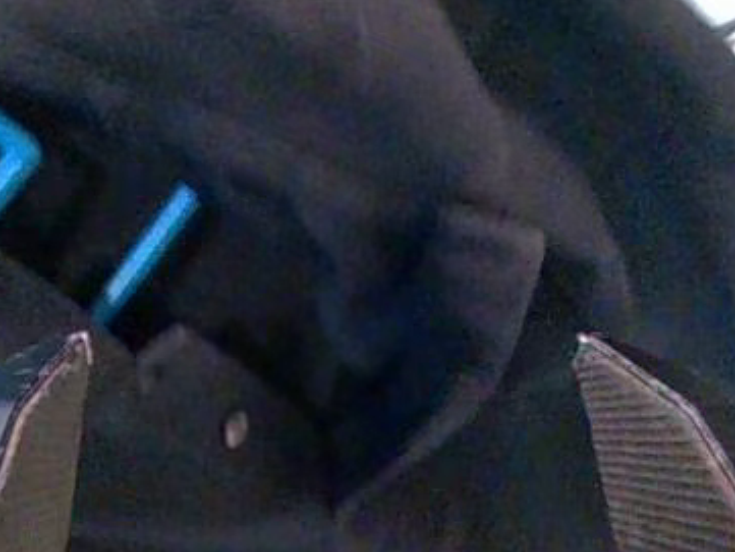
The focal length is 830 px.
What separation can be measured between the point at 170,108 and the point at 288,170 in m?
0.024

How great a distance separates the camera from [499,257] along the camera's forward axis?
0.507 feet

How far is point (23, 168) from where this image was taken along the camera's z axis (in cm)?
13.8

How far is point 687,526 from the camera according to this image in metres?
0.089

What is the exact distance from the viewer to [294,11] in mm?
132

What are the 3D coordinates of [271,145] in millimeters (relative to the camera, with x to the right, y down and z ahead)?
(-17, -23, 144)

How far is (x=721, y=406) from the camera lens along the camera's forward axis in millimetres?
91

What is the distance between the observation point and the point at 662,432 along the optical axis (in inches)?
3.72

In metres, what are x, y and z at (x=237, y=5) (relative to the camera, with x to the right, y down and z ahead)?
(-0.021, -0.043, 0.129)

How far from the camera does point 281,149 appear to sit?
0.474ft

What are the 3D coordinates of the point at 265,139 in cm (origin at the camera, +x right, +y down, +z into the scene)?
(-1.8, -2.4, 14.3)

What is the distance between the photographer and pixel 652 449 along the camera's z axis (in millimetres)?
96

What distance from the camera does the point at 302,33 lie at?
0.133 m
